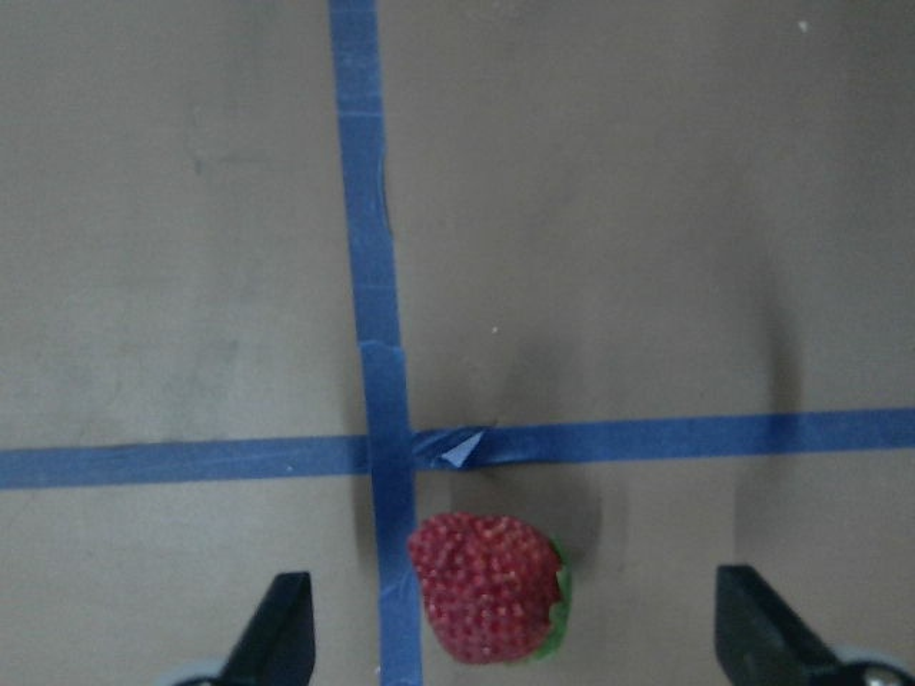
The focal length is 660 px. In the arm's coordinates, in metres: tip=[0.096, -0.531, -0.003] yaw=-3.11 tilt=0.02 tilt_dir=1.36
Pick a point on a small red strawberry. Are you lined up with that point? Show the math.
Small red strawberry: pixel (493, 578)
Spot straight below the gripper: (510, 584)
Gap right in the picture ≈ -0.005 m
Gap up in the picture ≈ 0.012 m
Picture right, in the arm's axes = (cos(yaw), sin(yaw)) = (cos(-3.11), sin(-3.11)) = (-1.000, -0.032)
Picture up, in the arm's axes = (-sin(yaw), cos(yaw)) = (0.032, -1.000)
Move = gap right × picture right + gap up × picture up = -0.005 × (-1.000, -0.032) + 0.012 × (0.032, -1.000) = (0.005, -0.012) m
Goal = tip + move = (0.096, -0.531) + (0.005, -0.012) = (0.101, -0.543) m
Distance to move = √(0.005² + (-0.012)²) = 0.013 m
Lined up (within 0.02 m)? 0.013 < 0.02, so yes
